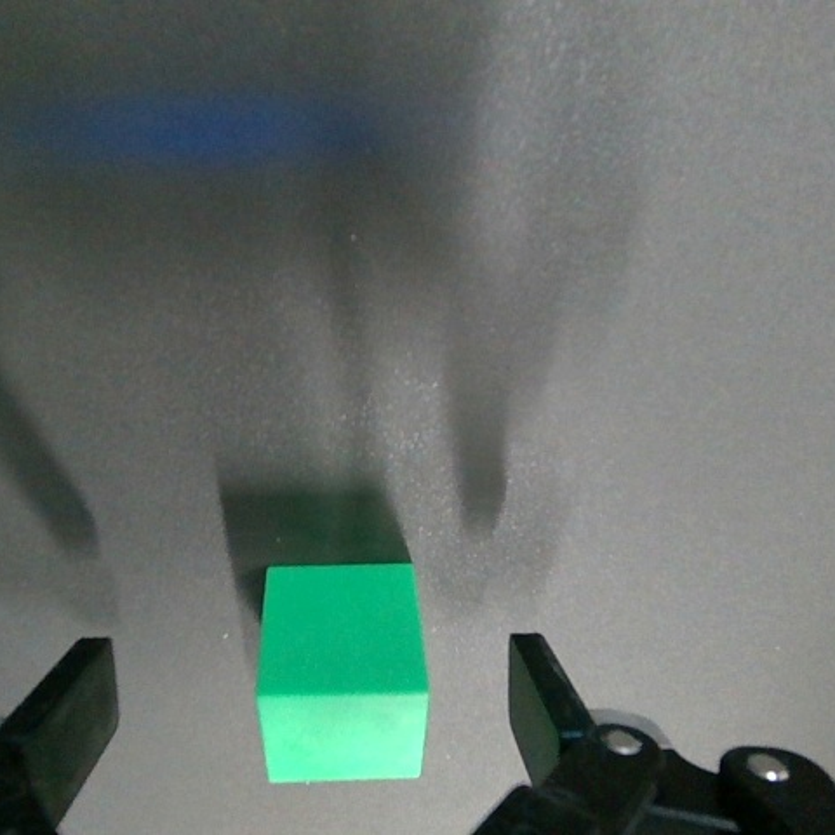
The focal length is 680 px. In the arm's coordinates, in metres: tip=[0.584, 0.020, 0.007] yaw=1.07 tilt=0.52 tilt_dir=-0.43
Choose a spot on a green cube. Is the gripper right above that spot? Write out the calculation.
Green cube: pixel (341, 694)
Spot straight below the gripper: (314, 679)
Gap right in the image: about 0.008 m
Gap up in the image: about 0.026 m (as if seen from straight overhead; perspective puts the point's pixel below the landing spot)
Image right, in the arm's axes = (cos(yaw), sin(yaw)) = (cos(1.07), sin(1.07)) = (0.480, 0.877)
Image up, in the arm's axes = (-sin(yaw), cos(yaw)) = (-0.877, 0.480)
Move = gap right * image right + gap up * image up = 0.008 * (0.480, 0.877) + 0.026 * (-0.877, 0.480) = (-0.019, 0.019) m
Goal = tip + move = (0.584, 0.020) + (-0.019, 0.019) = (0.565, 0.039) m
Distance to move = sqrt((-0.019)^2 + 0.019^2) = 0.027 m
Lined up (within 0.02 m)? 0.027 >= 0.02, so no
